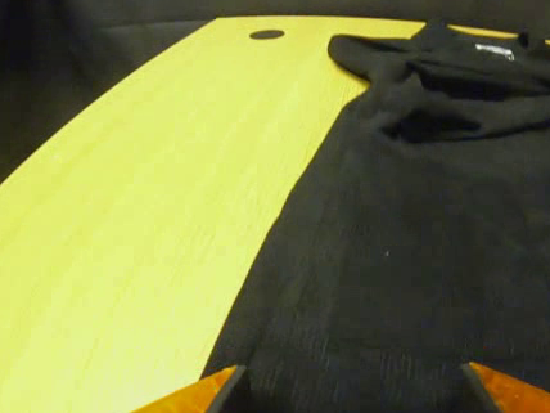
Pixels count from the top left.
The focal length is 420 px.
[request] The point at (311, 286) from the point at (161, 399), distance? Answer in m. Roughly is fine.
[reply] 0.10 m.
[request] Report the depth value at the point at (422, 64). Answer in m. Roughly is fine.
[reply] 0.32 m.
[request] What is the direct line distance between the point at (283, 120) and the point at (487, 221)? Answer in m. Roughly is fine.
[reply] 0.19 m.
[request] Is the distance from the camera to the point at (487, 221) smaller than the distance from the camera to the point at (292, 384)? Write 1 for yes and 0 for no.
[reply] 0
[request] The point at (311, 286) is how far from the camera? Answer in m. Roughly is fine.
[reply] 0.20 m.
[request] If I'm looking through this camera, how far away is the point at (283, 120)? Answer in m. Roughly is fine.
[reply] 0.34 m.
[request] How far is the point at (188, 99) to the point at (292, 384)? Answer in m. Roughly is fine.
[reply] 0.32 m.
